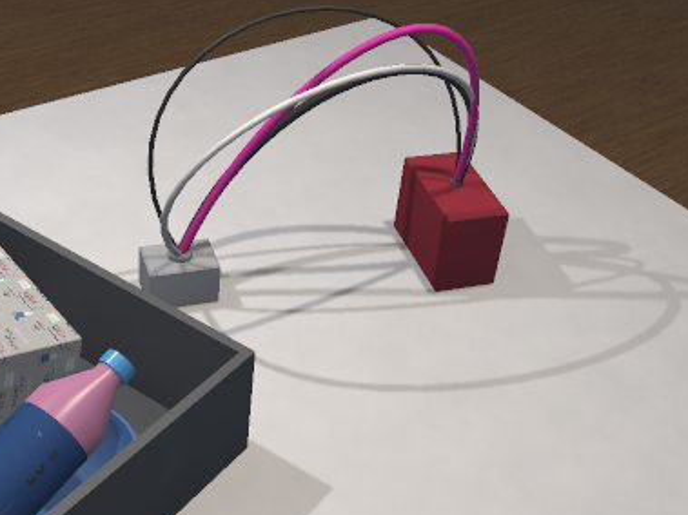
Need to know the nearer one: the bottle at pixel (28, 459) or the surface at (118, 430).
the bottle at pixel (28, 459)

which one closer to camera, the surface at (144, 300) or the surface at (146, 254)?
the surface at (144, 300)

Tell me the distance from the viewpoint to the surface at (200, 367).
106.1 centimeters

